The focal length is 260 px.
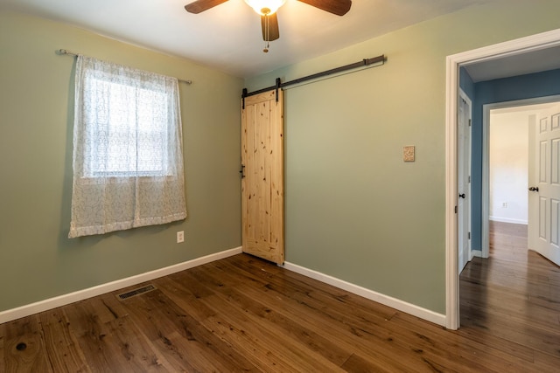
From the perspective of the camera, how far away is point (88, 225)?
2332 millimetres

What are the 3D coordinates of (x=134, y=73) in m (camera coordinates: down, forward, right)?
(-1.12, 2.56, -1.45)

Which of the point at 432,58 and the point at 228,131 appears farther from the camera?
the point at 228,131

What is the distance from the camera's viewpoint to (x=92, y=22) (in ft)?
7.07

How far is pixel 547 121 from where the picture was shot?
3342mm

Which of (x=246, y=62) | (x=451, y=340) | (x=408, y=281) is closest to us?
(x=451, y=340)

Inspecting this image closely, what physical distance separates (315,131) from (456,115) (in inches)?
50.7

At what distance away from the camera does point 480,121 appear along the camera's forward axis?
3508mm

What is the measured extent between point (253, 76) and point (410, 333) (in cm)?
327

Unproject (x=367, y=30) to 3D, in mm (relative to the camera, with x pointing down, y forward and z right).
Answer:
(-1341, 2205, 753)

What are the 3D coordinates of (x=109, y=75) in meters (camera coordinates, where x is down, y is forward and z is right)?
(-1.04, 2.42, -1.60)

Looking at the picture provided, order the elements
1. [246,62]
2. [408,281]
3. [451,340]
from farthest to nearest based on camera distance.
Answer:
1. [246,62]
2. [408,281]
3. [451,340]

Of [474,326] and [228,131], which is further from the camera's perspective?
[228,131]

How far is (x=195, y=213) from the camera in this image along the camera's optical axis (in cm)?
317

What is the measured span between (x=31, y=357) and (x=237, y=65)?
3.13 m

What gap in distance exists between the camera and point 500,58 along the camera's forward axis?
1814mm

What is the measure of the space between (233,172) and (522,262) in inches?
154

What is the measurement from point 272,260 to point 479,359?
214 centimetres

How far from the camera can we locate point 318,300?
7.84ft

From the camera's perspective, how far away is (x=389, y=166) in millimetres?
2279

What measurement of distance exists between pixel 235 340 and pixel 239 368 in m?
0.27

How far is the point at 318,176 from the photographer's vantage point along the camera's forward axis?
9.23 ft

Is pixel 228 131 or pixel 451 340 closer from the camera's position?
pixel 451 340
